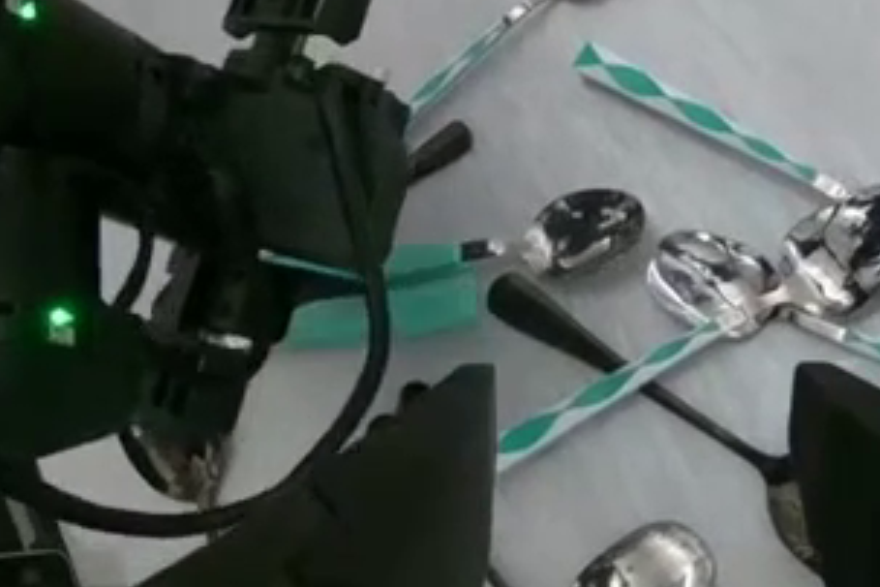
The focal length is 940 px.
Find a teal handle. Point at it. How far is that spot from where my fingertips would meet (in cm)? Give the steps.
Where the fingertips would meet: pixel (640, 398), depth ≈ 10.9 cm
Teal handle: pixel (599, 68), depth ≈ 40.6 cm
Ahead = object depth − fingertip depth = 40.6 − 10.9 = 29.7 cm
Right of the fingertips ≈ 1.1 cm
Down from the fingertips ≈ -9.2 cm
Straight-line distance = √(ahead² + right² + down²) = √(29.7² + 1.1² + (-9.2)²) = 31.1 cm
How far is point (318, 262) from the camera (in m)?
0.286
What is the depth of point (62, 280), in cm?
21.9
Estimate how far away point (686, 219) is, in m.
0.383
